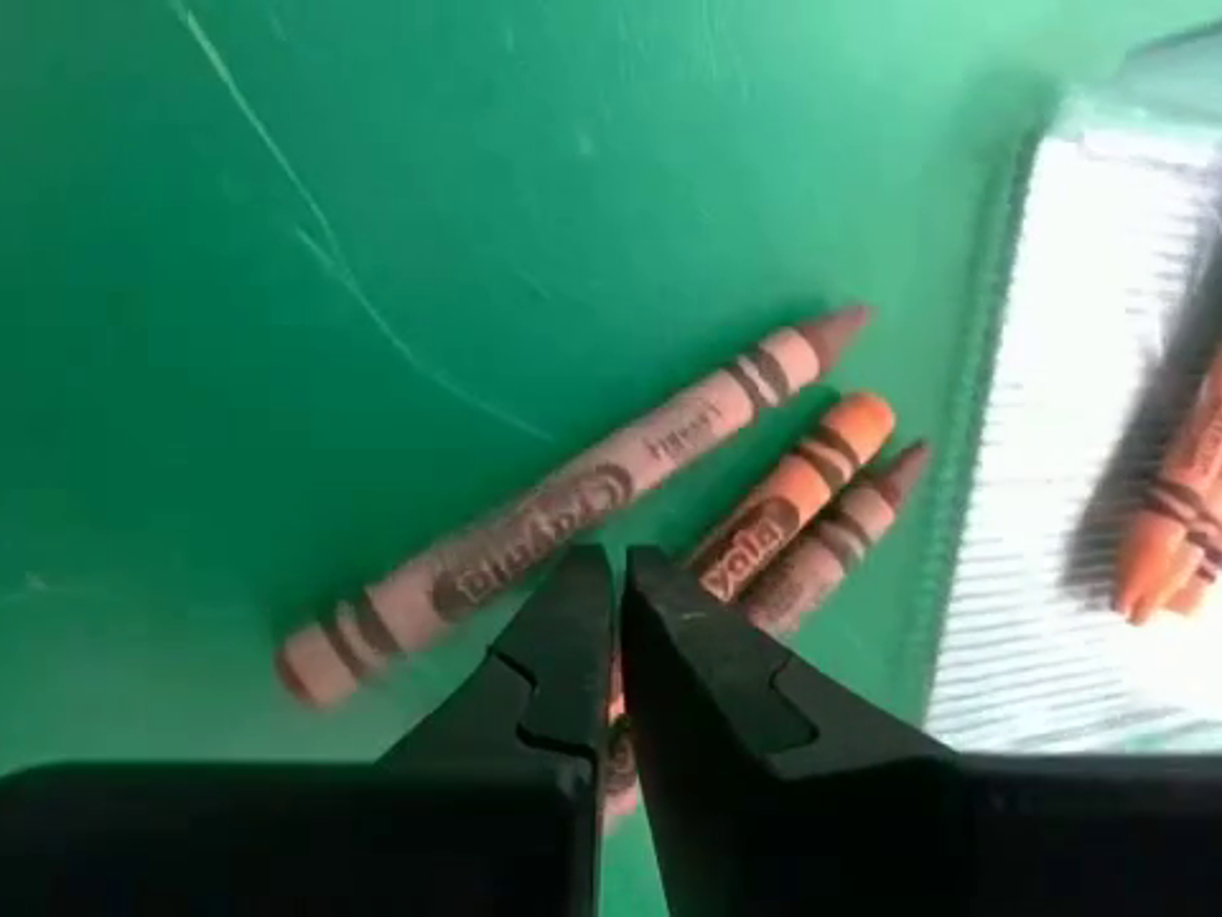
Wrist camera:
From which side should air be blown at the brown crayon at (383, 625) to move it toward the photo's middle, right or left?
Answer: left
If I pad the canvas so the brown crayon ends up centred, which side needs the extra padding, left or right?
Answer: left
